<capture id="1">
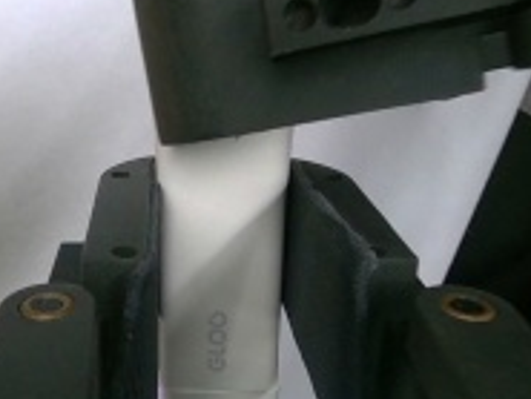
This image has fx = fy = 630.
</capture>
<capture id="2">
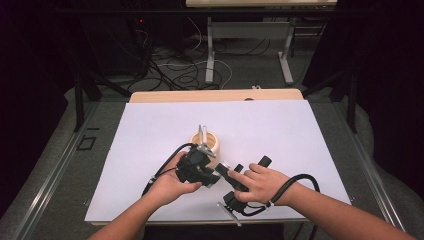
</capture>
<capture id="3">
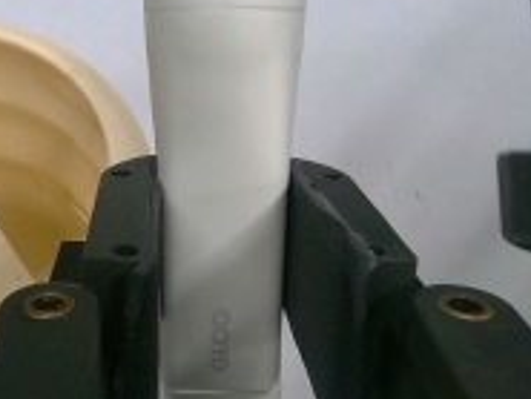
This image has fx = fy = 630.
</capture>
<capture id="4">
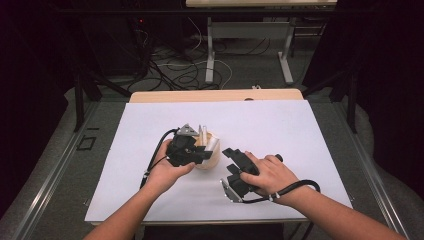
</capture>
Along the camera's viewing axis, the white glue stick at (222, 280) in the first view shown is 0.099 meters out.
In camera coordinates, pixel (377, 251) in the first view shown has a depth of 0.081 meters.
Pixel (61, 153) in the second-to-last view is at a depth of 0.192 meters.
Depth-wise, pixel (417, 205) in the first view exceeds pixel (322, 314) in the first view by 0.151 meters.
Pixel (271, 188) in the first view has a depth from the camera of 0.098 meters.
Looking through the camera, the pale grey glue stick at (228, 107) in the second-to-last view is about 0.094 meters away.
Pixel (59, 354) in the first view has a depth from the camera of 0.061 meters.
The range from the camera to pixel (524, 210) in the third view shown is 0.144 meters.
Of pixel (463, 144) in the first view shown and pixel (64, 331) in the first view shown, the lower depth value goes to pixel (64, 331) in the first view shown.
